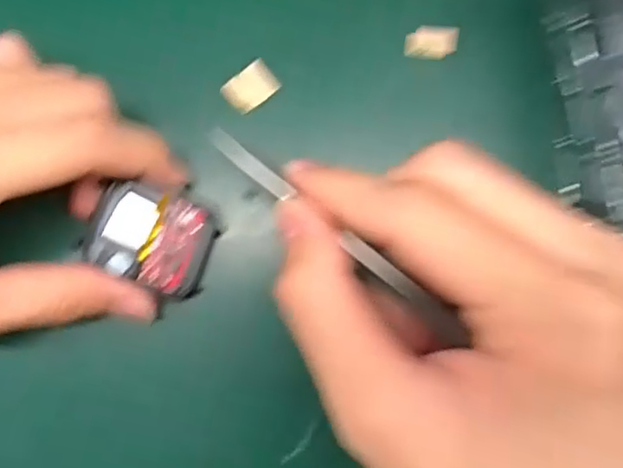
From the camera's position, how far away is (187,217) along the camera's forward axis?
23.2 cm

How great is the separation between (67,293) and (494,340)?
13.6 cm

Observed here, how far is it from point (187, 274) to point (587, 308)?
13.4 centimetres

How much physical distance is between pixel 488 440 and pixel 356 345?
0.038 meters

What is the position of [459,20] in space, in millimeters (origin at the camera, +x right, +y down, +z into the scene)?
(63, -91, 259)

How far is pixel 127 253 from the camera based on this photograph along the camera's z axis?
0.743 ft

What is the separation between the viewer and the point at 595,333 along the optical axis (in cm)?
15.1

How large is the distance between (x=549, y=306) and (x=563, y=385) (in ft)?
0.063

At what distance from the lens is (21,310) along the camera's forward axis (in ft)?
0.684

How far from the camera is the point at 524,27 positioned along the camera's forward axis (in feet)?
0.826

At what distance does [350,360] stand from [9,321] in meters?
0.115

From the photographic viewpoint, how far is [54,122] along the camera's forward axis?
0.610 ft

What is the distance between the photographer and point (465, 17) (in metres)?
0.258

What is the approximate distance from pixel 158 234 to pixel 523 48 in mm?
162

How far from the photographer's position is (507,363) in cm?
16.3

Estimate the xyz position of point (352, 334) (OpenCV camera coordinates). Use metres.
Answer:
(0.010, 0.024, 0.176)

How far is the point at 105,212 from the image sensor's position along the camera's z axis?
0.736 feet

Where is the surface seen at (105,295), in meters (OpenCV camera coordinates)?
(-0.072, 0.019, 0.219)
